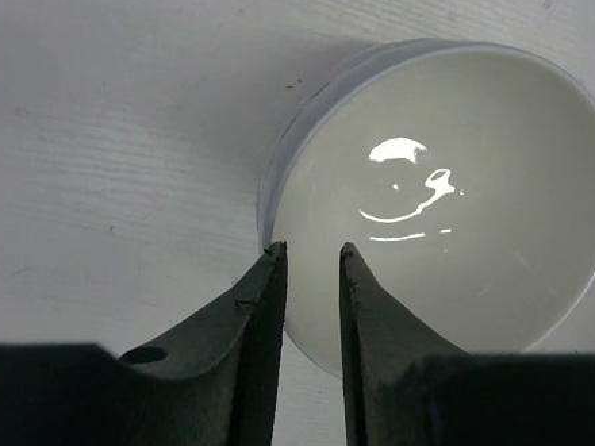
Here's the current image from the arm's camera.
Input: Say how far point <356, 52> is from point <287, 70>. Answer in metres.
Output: 0.031 meters
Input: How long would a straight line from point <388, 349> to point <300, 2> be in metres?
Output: 0.176 meters
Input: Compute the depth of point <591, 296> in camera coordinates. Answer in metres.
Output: 0.278 meters
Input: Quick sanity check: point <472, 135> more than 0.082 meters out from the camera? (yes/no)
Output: yes
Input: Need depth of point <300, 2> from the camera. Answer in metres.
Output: 0.214 meters
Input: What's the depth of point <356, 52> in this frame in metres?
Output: 0.223 meters
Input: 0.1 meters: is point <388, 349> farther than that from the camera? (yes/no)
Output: no
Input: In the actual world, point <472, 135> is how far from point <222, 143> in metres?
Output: 0.106 meters
